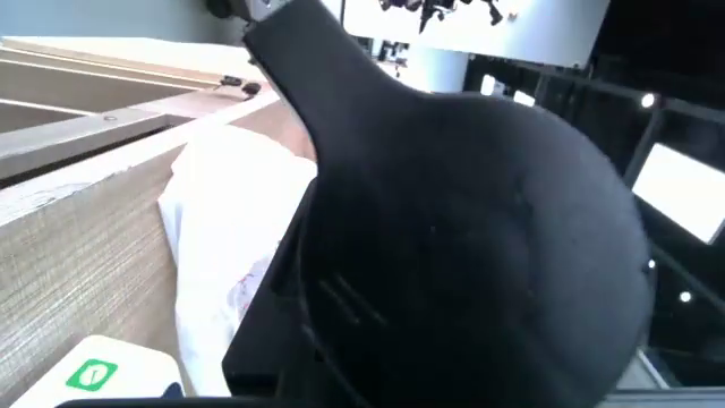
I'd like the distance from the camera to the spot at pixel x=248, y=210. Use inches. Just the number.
10.7
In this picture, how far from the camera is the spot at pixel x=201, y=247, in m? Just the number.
0.265
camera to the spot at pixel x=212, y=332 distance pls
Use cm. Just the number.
25.4
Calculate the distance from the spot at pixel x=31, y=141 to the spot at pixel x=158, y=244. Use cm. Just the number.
13.2
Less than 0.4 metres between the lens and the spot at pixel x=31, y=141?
yes
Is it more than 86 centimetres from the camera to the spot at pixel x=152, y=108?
no
